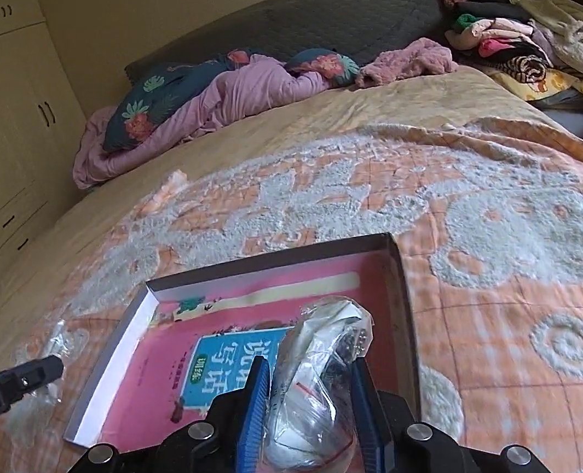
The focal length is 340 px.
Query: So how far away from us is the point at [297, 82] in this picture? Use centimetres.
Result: ~137.0 centimetres
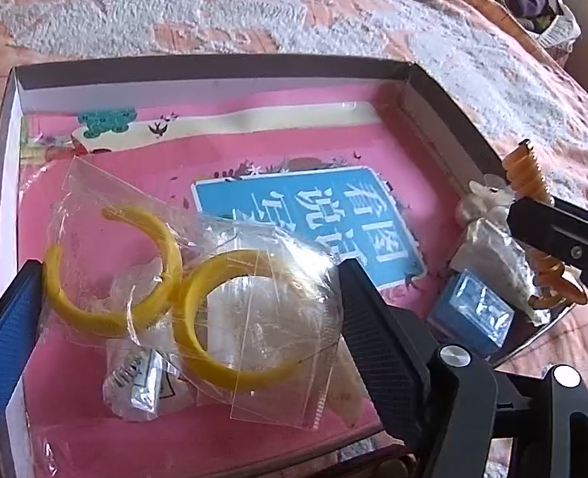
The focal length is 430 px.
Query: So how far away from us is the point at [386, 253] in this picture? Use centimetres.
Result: ~24.7 centimetres
